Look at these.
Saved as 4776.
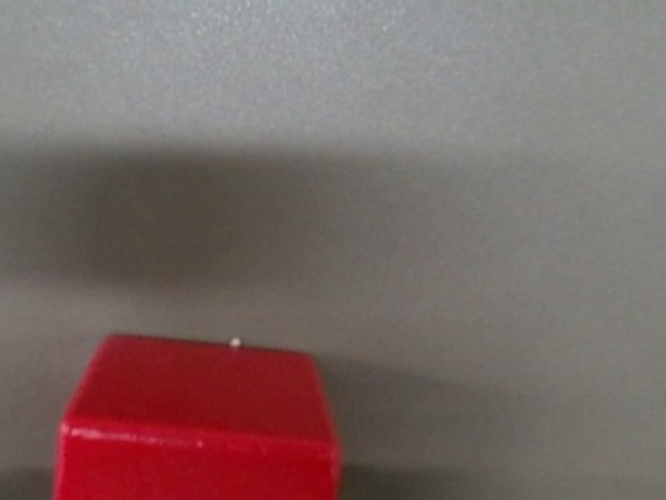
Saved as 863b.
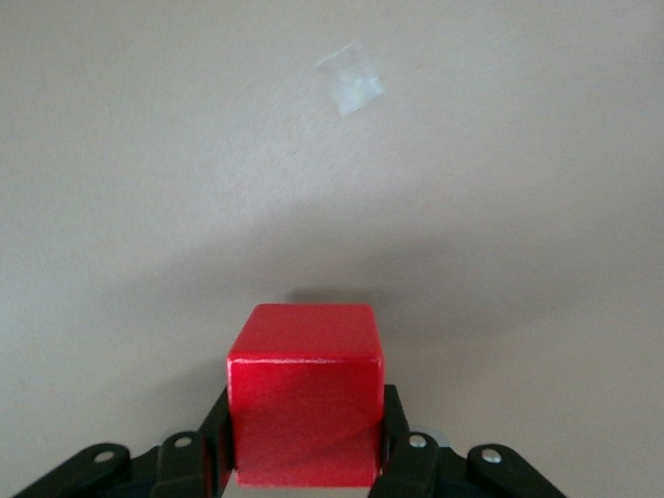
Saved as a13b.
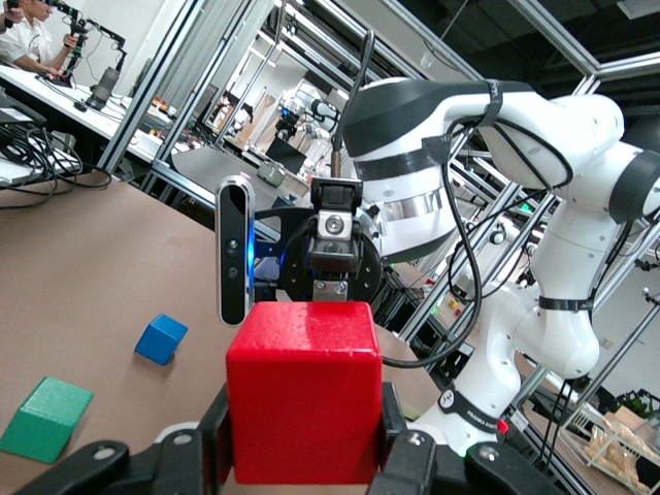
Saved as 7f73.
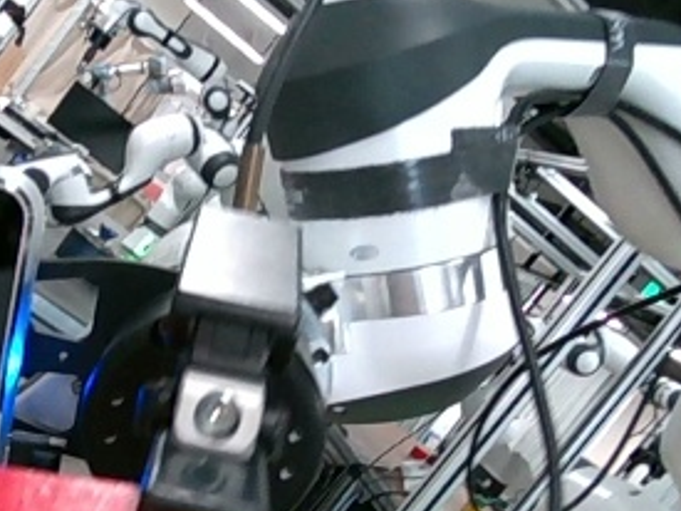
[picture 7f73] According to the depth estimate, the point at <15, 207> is 26 centimetres from the camera.
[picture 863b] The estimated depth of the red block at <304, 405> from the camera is 13 centimetres.
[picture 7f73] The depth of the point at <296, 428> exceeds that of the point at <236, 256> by 5 centimetres.
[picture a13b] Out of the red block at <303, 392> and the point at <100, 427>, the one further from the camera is the point at <100, 427>.
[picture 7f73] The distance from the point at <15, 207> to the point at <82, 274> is 4 centimetres.
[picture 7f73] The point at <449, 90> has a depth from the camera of 43 centimetres.
